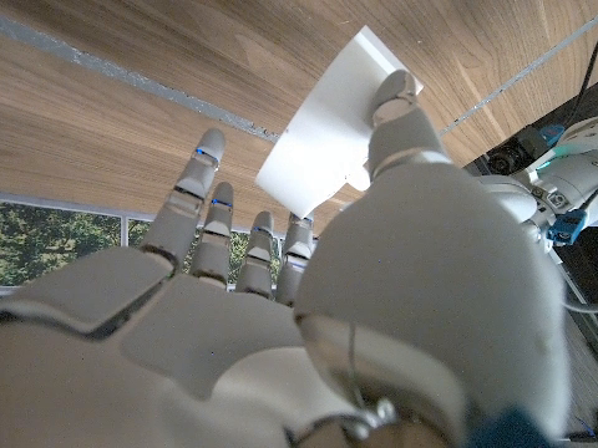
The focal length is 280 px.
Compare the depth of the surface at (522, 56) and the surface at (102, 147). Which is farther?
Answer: The surface at (522, 56)
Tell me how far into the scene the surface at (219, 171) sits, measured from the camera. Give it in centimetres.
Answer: About 49.6 centimetres
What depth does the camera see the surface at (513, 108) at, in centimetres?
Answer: About 63.1 centimetres
